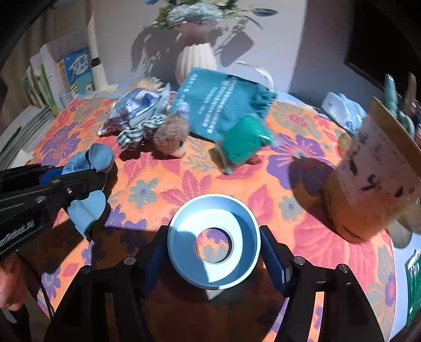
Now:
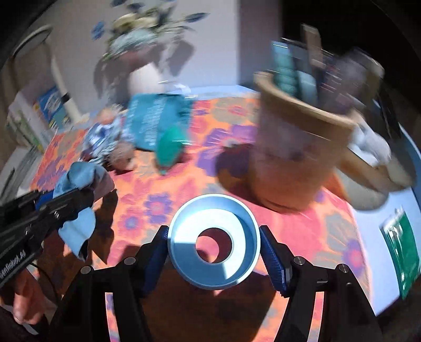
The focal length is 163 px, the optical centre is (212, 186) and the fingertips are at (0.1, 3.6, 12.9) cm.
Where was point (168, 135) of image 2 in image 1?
[243, 125]
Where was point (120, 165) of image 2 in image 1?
[168, 147]
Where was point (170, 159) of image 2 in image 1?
[243, 156]
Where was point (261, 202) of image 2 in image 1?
[336, 228]
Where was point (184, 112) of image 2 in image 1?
[264, 105]
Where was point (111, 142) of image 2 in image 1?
[157, 114]
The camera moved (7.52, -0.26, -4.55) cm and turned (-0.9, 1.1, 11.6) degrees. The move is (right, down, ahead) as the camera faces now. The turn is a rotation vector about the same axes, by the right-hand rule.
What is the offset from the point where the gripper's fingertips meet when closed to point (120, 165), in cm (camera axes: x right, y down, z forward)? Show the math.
Same point in image 1: (168, 147)
Lens distortion: too large to triangulate
Estimated depth ≈ 20.8 cm
Right of the camera ≈ -13.3 cm
Down from the camera ≈ -3.0 cm
Offset = (right, down, depth) - fingertips = (-13.3, -3.0, 20.8) - (0.1, 3.6, 12.9) = (-13.4, -6.6, 7.9) cm
Would the fingertips close on that exact spot? no
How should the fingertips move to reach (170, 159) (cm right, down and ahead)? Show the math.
Same point in image 1: (243, 156)
Lens distortion: small
Corrected for the turn = (243, 156) rotated by (0.9, -1.1, -11.6) degrees = (233, 148)
Disparity in x = 233 - 170 = 63 px
Pixels from centre = 233 - 212 = 21 px
Depth = (focal length · move right - pixels from centre · move ahead) / disparity = (163 · 7.52 - 21 · (-4.55)) / 63 = (1225.76 - (-95.55)) / 63 = 1321.31 / 63 = 21.0 cm
Right of the camera ≈ -5.7 cm
Down from the camera ≈ -3.6 cm
Offset = (right, down, depth) - fingertips = (-5.7, -3.6, 21.0) - (0.1, 3.6, 12.9) = (-5.8, -7.2, 8.1) cm
Would the fingertips close on that exact spot? no
